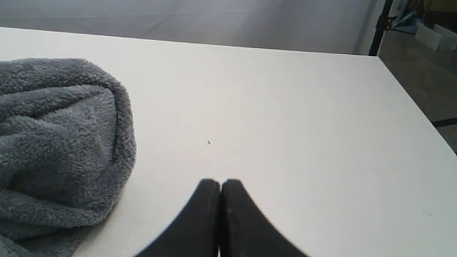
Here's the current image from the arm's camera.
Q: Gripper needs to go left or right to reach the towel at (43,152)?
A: left
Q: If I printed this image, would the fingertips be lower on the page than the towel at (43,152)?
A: yes
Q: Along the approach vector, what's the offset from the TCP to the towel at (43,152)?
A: 12.3 centimeters
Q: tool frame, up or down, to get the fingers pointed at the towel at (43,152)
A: down
